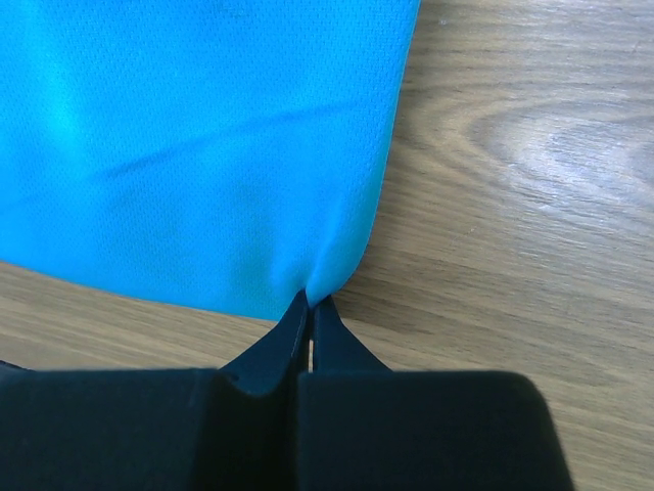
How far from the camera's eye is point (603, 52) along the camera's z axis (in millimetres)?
93

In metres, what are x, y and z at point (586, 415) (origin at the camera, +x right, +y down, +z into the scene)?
(0.096, 0.063, 0.149)

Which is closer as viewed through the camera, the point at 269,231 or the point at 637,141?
the point at 637,141

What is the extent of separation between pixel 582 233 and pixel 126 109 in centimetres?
13.9

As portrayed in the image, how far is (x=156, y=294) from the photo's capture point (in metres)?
0.153

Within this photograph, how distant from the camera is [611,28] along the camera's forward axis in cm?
9.0

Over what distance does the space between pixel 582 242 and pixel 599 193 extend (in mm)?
16

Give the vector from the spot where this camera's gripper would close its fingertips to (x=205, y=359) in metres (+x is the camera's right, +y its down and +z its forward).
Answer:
(-0.053, 0.034, 0.041)

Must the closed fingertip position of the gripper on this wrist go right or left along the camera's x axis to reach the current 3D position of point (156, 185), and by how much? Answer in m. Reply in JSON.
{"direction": "left", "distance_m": 0.050}

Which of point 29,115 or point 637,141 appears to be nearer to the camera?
point 637,141

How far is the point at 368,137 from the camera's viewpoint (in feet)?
0.357

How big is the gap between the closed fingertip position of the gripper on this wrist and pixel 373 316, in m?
0.023

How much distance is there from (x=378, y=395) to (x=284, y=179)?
9.6 cm

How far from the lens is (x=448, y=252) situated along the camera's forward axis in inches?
5.07

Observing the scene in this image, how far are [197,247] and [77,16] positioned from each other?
0.243 ft

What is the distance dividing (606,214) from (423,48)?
0.223 feet

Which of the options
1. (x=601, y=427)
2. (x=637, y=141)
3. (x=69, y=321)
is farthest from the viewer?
(x=69, y=321)

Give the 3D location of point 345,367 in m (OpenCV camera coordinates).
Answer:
(0.003, 0.024, 0.081)

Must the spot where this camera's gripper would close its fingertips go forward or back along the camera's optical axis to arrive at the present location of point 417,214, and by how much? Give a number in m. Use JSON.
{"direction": "back", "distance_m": 0.024}

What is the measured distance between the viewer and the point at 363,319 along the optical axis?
15.2 centimetres

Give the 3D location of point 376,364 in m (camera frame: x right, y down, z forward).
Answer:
(0.010, 0.024, 0.082)

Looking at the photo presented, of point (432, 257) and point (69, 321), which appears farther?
point (69, 321)

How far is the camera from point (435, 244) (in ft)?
0.422

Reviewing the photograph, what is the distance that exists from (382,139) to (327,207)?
2.6cm

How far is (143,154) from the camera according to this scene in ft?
0.406

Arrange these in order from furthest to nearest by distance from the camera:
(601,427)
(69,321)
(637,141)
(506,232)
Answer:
1. (69,321)
2. (601,427)
3. (506,232)
4. (637,141)

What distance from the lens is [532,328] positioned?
135 millimetres
